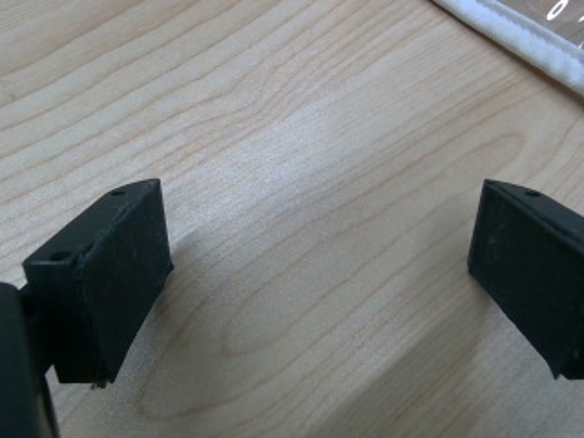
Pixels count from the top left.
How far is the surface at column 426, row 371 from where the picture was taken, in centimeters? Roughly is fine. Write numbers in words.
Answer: nine centimetres
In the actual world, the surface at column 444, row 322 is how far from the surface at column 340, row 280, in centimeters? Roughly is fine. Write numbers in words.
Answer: three centimetres
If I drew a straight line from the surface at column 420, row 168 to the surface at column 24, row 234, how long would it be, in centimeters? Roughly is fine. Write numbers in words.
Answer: eleven centimetres
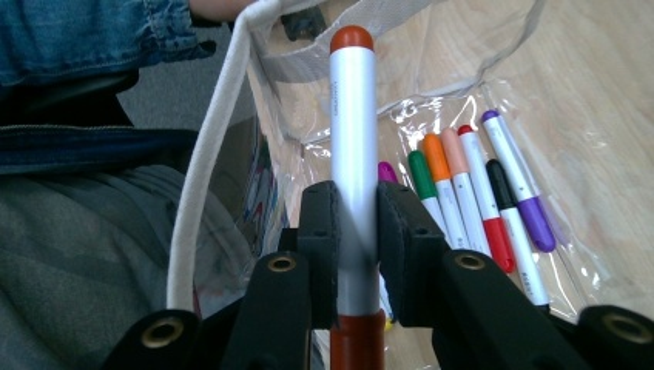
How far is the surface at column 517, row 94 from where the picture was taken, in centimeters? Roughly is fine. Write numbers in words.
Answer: thirty-three centimetres
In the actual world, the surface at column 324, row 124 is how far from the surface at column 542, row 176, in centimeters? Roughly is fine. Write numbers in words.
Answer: twenty-one centimetres
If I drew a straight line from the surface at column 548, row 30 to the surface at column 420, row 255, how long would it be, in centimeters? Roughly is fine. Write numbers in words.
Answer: thirty-eight centimetres
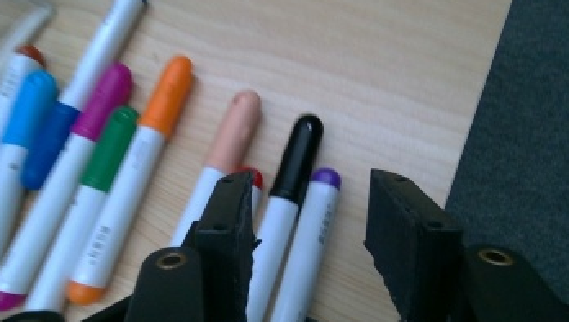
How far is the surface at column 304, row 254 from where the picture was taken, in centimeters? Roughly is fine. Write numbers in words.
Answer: sixteen centimetres
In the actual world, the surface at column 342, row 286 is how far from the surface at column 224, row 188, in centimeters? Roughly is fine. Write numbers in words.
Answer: ten centimetres
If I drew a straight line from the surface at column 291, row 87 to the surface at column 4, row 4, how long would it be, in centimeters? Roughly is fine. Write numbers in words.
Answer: twenty centimetres
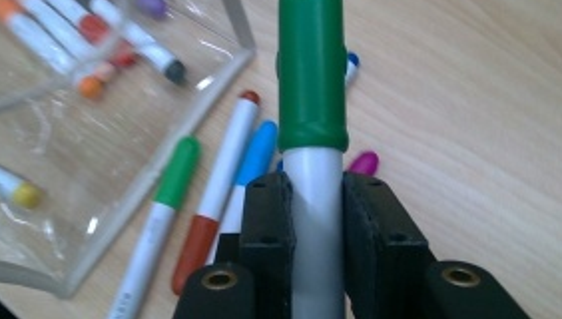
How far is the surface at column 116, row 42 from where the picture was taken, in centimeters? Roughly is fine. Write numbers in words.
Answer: thirty centimetres
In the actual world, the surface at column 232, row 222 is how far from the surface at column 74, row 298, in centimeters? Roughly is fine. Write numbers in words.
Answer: eleven centimetres
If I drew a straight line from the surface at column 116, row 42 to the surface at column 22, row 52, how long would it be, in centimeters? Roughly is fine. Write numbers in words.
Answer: seven centimetres
